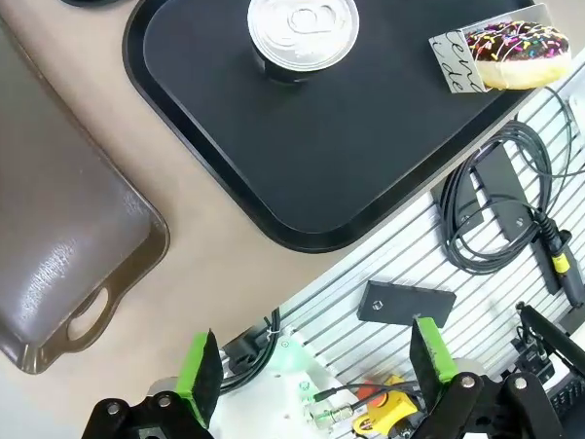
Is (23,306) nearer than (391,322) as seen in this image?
Yes

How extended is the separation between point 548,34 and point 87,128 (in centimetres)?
37.0

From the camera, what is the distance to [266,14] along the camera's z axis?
149 millimetres

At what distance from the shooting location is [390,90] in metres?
0.272

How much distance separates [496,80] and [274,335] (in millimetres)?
411

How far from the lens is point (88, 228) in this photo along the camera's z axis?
0.922 feet

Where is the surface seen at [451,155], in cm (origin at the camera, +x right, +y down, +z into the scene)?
(14.1, -5.9, 28.8)

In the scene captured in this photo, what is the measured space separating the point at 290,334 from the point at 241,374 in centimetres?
9.4

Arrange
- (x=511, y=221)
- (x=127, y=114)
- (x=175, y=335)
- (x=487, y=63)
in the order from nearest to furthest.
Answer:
(x=487, y=63) → (x=127, y=114) → (x=175, y=335) → (x=511, y=221)

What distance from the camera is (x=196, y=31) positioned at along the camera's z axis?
0.242 m

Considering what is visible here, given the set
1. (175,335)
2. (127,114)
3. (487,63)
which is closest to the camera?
(487,63)

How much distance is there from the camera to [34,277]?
0.289 metres

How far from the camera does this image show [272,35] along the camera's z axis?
0.500 feet

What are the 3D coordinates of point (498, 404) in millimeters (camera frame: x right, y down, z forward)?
(60, 52, 79)

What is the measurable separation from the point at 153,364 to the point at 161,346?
3.0 centimetres

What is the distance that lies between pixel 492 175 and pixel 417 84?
0.255 meters

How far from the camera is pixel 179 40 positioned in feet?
0.797

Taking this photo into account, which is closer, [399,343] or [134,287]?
[134,287]

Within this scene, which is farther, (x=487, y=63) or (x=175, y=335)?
(x=175, y=335)

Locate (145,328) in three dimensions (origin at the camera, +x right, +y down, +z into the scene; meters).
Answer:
(-0.148, 0.108, 0.320)

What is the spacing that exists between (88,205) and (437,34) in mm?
339

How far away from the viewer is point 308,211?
0.297m

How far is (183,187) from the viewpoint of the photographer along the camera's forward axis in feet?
0.922
